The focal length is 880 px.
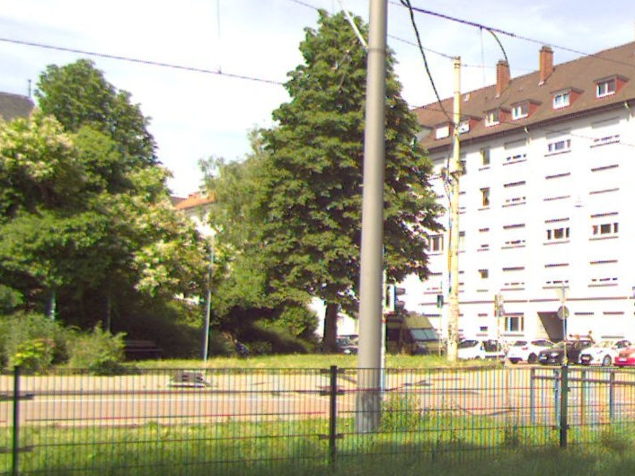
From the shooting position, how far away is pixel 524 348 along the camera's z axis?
49.9 meters

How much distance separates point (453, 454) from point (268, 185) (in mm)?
37870

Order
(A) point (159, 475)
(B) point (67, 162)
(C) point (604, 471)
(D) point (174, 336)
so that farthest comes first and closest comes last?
(D) point (174, 336)
(B) point (67, 162)
(A) point (159, 475)
(C) point (604, 471)

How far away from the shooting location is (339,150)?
41.1 meters

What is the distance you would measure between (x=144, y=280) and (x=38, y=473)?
2529 cm

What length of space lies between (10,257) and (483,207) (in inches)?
1502

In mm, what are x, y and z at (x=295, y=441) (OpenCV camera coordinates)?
(-227, 2123, 9738)

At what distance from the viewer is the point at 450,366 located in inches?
1278

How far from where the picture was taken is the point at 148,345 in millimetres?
35695

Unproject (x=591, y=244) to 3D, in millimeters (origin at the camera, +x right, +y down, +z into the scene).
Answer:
(17200, 275, 54039)

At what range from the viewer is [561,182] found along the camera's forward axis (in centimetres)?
5698

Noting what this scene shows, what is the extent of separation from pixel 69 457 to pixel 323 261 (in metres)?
36.8

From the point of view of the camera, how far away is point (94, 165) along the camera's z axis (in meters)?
35.5

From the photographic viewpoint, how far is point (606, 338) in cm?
4601

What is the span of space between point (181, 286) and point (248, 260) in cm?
933

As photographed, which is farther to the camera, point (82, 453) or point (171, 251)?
point (171, 251)

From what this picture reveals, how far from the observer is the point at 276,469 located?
820 cm

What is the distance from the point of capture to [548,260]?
5748cm

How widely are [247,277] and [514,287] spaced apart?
80.1 feet

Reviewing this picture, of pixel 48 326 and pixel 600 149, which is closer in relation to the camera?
pixel 48 326

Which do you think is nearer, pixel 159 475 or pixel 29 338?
pixel 159 475

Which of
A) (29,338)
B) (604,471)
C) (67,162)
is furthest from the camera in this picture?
(67,162)

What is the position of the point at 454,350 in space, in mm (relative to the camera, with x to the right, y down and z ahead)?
(5946, 4691, 38150)
